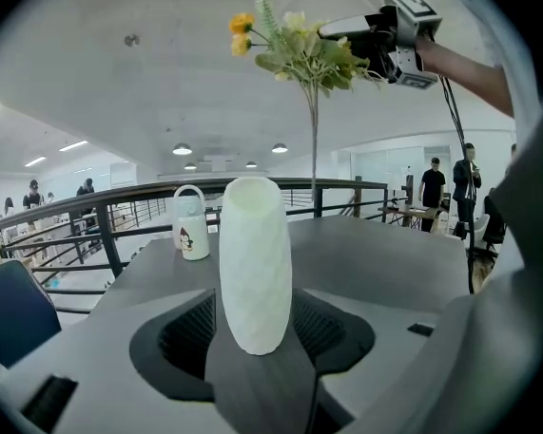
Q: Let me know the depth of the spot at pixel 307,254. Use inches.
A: About 17 inches.
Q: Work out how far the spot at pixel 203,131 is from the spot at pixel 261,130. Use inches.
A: Best guess: 85 inches.
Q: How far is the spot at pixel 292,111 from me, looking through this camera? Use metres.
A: Roughly 4.01 metres.
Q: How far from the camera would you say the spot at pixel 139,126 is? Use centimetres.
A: The depth is 273 centimetres.
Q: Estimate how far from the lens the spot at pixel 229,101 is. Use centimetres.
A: The depth is 317 centimetres.
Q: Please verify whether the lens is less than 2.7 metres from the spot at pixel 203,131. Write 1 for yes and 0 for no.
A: 0
